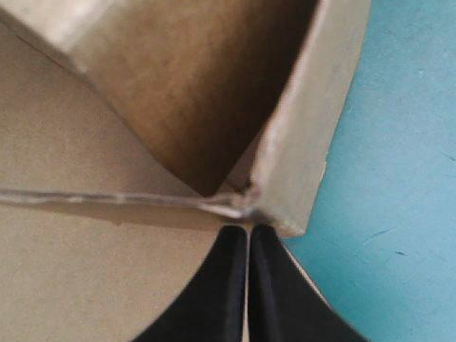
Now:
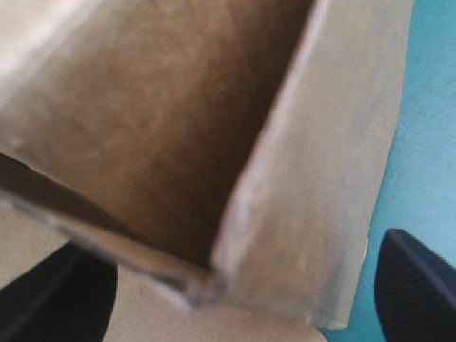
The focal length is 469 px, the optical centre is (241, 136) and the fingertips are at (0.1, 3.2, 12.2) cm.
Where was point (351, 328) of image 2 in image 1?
[306, 235]
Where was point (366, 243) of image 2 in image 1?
[324, 165]
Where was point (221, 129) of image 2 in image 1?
[218, 72]
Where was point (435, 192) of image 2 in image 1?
[384, 123]
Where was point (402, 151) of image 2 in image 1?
[359, 85]
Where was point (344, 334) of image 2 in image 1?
[299, 241]
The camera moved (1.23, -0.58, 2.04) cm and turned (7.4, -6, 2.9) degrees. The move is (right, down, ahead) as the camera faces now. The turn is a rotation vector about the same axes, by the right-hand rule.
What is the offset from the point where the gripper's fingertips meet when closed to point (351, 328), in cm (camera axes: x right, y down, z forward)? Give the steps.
Same point in image 1: (306, 235)
Lens distortion: small, but the parallax is too slight for a reliable depth
Depth ≈ 21.2 cm
Right of the camera = (x - centre x) · depth / focal length = (351 - 241) · 21.2 / 469 = 5.0 cm
Down from the camera = (y - centre y) · depth / focal length = (328 - 136) · 21.2 / 469 = 8.7 cm
From the fingertips = (right, down, depth) - fingertips = (5.0, 8.7, 21.2) - (0.1, 3.2, 12.2) = (4.9, 5.5, 9.0) cm
If I closed now, would that point be between the fingertips? no
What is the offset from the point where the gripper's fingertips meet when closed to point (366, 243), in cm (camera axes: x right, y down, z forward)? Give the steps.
Same point in image 1: (324, 165)
Lens distortion: small
Corrected for the turn = (324, 165) rotated by (-7.4, 6, -2.9) degrees = (381, 222)
Parallax in y = 222 - 243 = -21 px
Pixels from centre = 222 - 136 = 86 px
Depth = (focal length · move down - pixels from centre · move ahead) / parallax = (469 · (-0.58) - 86 · 2.04) / (-21) = (-272.02 - 175.44) / (-21) = -447.46 / (-21) = 21.3 cm
Right of the camera = (x - centre x) · depth / focal length = (366 - 241) · 21.3 / 469 = 5.7 cm
Down from the camera = (y - centre y) · depth / focal length = (243 - 136) · 21.3 / 469 = 4.9 cm
From the fingertips = (right, down, depth) - fingertips = (5.7, 4.9, 21.3) - (0.1, 3.2, 12.2) = (5.6, 1.7, 9.1) cm
If I closed now, would that point be between the fingertips? no
